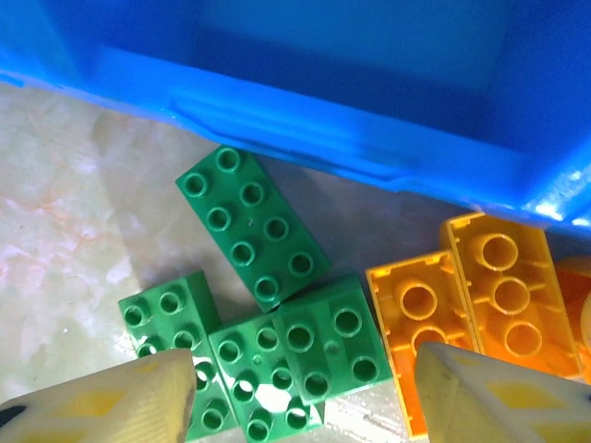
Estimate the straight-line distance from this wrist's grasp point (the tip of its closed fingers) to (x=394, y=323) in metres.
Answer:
0.054

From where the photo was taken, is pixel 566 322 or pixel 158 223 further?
pixel 158 223

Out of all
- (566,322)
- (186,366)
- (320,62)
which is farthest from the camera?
(320,62)

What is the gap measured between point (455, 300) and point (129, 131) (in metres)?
0.156

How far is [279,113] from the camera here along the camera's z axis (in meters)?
0.102

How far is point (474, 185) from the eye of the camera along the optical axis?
0.096 m

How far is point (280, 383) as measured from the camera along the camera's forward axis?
0.137 metres

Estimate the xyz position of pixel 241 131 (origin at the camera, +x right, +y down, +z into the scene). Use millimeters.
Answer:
(-18, -29, 115)

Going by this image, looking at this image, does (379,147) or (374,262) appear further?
(374,262)

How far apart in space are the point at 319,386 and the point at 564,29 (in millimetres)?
128

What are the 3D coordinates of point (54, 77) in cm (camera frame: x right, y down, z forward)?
(-7.3, -4.3, 10.7)

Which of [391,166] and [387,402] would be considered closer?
[391,166]

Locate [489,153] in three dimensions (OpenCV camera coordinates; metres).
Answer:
(0.051, -0.018, 0.094)

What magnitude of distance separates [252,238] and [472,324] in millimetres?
86

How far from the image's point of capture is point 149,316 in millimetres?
143

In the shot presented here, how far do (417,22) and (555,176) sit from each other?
0.097 meters

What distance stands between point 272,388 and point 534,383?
94 millimetres

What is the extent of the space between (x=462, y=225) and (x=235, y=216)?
8.5 cm

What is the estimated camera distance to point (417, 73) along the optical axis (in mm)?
148

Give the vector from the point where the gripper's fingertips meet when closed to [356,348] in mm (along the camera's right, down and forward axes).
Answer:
(17, 4, 23)

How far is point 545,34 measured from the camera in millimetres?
110

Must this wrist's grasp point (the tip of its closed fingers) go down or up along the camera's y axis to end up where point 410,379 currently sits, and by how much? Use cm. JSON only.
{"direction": "down", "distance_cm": 2.1}

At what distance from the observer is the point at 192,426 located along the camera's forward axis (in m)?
0.142

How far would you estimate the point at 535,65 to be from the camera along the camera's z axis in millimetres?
111

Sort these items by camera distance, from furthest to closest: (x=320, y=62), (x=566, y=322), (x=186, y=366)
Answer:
(x=320, y=62)
(x=566, y=322)
(x=186, y=366)

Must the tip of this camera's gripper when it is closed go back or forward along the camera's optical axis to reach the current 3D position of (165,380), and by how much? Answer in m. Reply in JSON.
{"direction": "back", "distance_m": 0.017}

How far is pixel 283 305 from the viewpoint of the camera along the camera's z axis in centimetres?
13.2
